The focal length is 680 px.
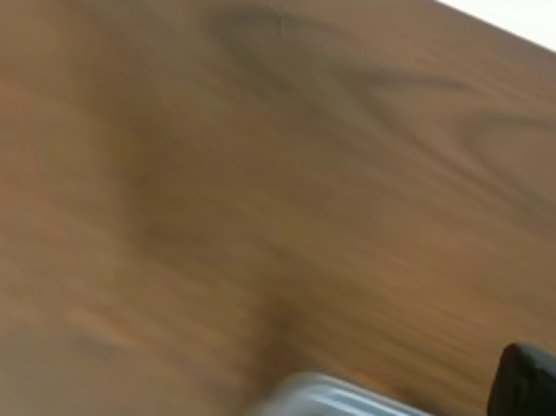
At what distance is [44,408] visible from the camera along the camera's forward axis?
38.2 centimetres

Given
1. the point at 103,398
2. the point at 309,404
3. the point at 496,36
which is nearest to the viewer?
the point at 309,404

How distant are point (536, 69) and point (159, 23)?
303mm

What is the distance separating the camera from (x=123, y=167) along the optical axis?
0.436m

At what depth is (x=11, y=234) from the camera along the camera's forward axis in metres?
0.400

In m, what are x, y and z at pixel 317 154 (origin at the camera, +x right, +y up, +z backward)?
(0.026, 0.038, -0.486)

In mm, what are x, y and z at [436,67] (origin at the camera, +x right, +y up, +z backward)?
(119, 109, -539)

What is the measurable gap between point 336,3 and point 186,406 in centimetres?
31.6

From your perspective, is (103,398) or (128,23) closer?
(103,398)

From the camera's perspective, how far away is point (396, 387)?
45.9 centimetres

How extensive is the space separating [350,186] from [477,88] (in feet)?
0.461

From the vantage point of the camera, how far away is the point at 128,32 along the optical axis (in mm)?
463

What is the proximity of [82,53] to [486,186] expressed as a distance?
306mm

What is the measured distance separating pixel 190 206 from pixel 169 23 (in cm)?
13.7

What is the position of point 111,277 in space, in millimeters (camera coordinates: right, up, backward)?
(-104, -43, -415)

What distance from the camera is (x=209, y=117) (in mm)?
466

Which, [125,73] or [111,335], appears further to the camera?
[125,73]

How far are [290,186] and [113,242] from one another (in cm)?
12.8

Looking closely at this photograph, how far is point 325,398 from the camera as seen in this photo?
0.346 metres

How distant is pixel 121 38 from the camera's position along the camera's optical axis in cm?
46.0

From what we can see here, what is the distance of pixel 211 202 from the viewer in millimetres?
450

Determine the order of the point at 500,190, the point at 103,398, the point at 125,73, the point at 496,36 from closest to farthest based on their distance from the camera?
1. the point at 103,398
2. the point at 125,73
3. the point at 500,190
4. the point at 496,36
